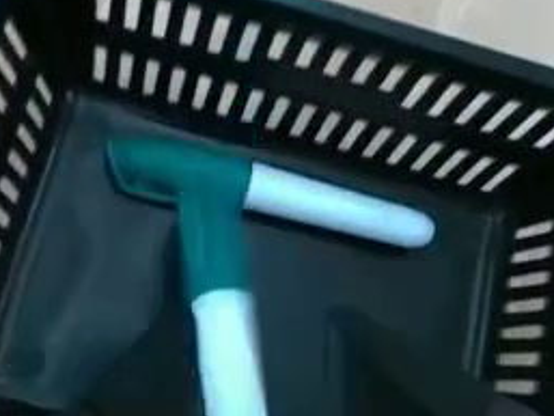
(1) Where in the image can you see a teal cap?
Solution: (212, 244)
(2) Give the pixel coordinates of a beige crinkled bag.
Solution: No beige crinkled bag in view
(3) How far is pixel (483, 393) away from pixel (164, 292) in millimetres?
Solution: 117 mm
